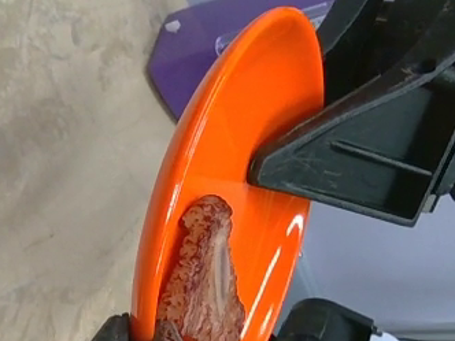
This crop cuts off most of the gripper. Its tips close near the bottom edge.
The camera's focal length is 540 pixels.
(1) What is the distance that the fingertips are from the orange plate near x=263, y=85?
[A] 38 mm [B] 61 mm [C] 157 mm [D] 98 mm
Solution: D
